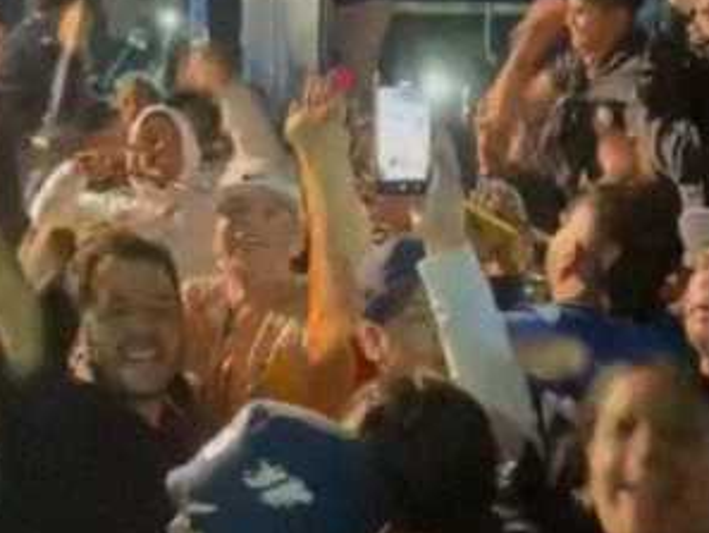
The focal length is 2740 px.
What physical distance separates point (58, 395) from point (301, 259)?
0.86 m

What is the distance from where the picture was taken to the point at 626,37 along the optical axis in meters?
4.52

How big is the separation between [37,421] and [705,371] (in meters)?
0.78

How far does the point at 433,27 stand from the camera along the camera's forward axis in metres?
6.20

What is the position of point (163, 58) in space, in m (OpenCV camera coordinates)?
(-0.41, -0.45, 5.92)

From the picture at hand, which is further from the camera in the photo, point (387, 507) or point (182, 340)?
point (182, 340)

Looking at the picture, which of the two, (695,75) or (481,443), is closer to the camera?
(481,443)

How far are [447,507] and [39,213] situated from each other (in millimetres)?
1761

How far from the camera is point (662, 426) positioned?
2.86 metres

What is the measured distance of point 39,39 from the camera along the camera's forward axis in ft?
17.0

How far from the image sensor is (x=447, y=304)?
3.31 metres

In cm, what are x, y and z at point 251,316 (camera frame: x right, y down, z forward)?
(-14, 7, 383)

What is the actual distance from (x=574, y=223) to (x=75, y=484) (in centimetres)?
74

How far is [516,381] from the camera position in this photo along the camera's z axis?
10.6ft

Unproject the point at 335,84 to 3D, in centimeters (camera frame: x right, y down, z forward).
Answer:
(-3, -29, 440)

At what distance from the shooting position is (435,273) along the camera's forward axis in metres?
3.35

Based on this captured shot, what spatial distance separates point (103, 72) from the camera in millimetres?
5794

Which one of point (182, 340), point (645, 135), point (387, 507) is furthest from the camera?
point (645, 135)

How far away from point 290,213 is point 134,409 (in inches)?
31.7

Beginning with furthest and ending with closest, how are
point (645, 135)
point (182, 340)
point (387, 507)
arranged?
point (645, 135)
point (182, 340)
point (387, 507)

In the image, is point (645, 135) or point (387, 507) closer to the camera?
point (387, 507)

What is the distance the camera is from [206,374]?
12.1 ft

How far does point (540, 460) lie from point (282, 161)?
1357 mm
